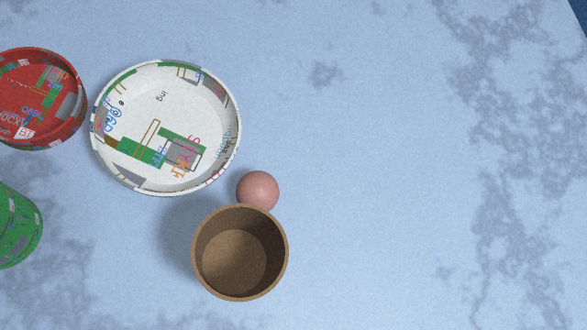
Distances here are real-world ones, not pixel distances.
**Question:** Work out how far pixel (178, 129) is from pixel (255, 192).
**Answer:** Approximately 4.1 in

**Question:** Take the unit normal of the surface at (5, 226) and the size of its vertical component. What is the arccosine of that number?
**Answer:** Approximately 90 degrees

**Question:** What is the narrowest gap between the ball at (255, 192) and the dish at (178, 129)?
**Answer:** Approximately 0.6 in

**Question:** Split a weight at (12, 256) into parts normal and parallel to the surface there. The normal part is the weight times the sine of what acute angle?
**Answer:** Approximately 0 degrees

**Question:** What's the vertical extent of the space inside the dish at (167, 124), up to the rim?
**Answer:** Approximately 0.9 in

